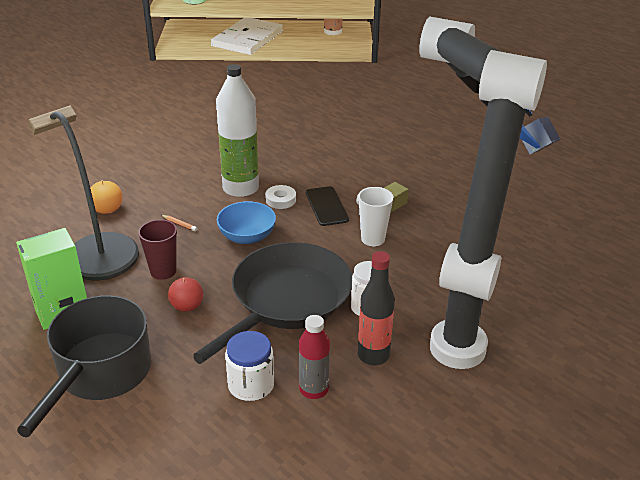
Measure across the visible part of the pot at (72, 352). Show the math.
Physical size: about 16.6 cm
Opposite edges: (56, 316), (93, 399)
Size in pixels = sqrt((93 - 56)^2 + (399 - 316)^2) = 91 px
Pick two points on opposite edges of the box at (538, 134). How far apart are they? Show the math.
Physical size: about 6.0 cm
Opposite edges: (532, 123), (545, 147)
Size in pixels = sqrt((545 - 532)^2 + (147 - 123)^2) = 27 px
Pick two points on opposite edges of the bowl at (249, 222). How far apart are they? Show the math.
Physical size: about 12.6 cm
Opposite edges: (217, 222), (274, 222)
Size in pixels = 274 - 217 = 57 px
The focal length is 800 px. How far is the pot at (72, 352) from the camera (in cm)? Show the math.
Distance = focal length * physical size / size in pixels = 800 * 16.6 / 91 = 145.9 cm
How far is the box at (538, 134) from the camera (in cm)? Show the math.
Distance = focal length * physical size / size in pixels = 800 * 6.0 / 27 = 177.8 cm
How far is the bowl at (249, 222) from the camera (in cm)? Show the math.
Distance = focal length * physical size / size in pixels = 800 * 12.6 / 57 = 176.8 cm
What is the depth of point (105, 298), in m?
1.461
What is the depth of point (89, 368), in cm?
133.5
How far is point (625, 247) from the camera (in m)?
1.748
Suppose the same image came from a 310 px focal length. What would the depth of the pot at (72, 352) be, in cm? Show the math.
Distance = focal length * physical size / size in pixels = 310 * 16.6 / 91 = 56.5 cm
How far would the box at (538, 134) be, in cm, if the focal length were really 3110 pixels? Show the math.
Distance = focal length * physical size / size in pixels = 3110 * 6.0 / 27 = 691.1 cm
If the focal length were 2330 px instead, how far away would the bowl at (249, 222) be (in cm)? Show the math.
Distance = focal length * physical size / size in pixels = 2330 * 12.6 / 57 = 515.1 cm
